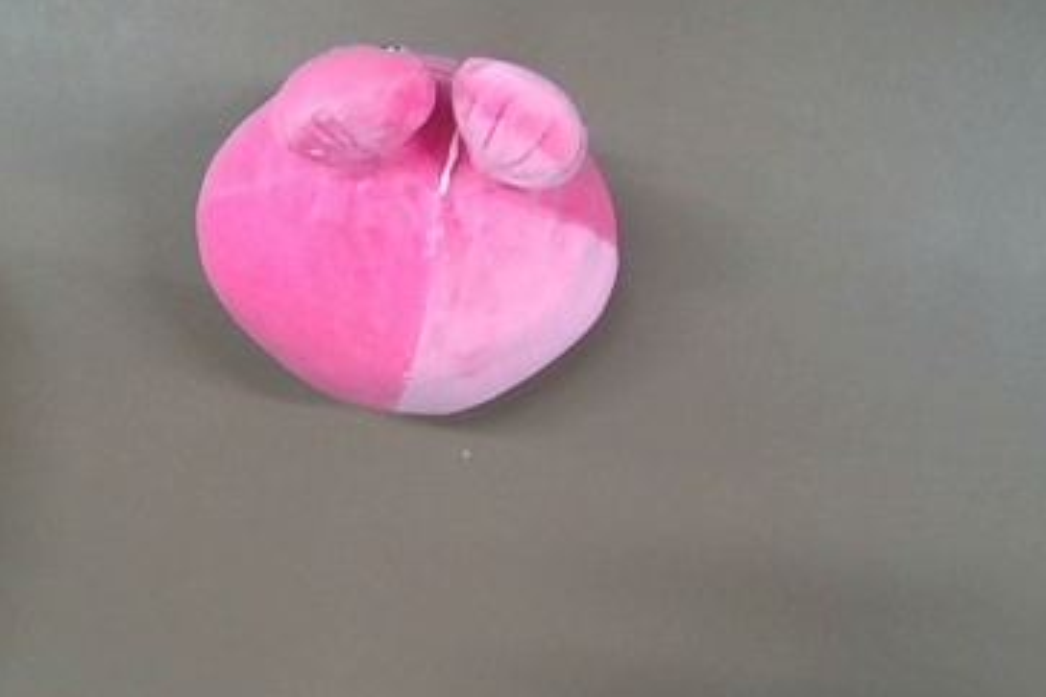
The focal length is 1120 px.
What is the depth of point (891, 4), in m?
0.559
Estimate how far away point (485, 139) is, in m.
0.404
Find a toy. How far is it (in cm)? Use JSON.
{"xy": [407, 217], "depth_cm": 43.6}
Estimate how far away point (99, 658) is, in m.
0.606
